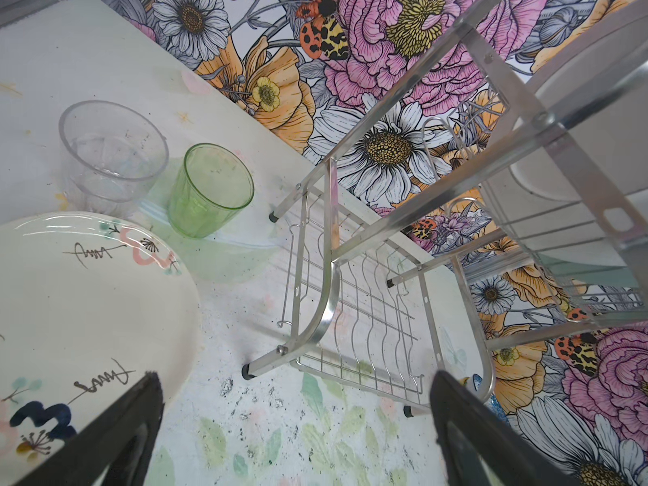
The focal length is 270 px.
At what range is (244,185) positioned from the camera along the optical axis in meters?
0.326

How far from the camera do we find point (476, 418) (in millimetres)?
80

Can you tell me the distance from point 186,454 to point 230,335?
109 millimetres

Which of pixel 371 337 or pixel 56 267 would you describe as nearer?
pixel 56 267

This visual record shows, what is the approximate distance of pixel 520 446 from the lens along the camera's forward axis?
2.74 inches

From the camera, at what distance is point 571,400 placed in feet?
2.339

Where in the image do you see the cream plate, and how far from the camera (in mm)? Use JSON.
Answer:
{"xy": [57, 294], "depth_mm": 220}

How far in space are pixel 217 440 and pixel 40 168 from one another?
0.311m

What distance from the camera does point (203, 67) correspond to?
1.632 feet

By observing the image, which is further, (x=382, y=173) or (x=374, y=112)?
(x=382, y=173)

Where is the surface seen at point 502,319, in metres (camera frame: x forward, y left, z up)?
(0.885, -0.529, -0.212)

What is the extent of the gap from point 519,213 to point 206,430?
1.121 feet

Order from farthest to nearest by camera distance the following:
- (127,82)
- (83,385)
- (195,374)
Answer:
(127,82), (195,374), (83,385)

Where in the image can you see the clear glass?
[112, 154]

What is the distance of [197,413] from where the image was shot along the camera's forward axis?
0.263m

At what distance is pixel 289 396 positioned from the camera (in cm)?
34.2

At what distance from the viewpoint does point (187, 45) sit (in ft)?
1.544

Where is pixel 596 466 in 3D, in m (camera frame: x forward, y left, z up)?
(0.649, -0.565, -0.436)

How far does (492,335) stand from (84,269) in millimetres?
1004
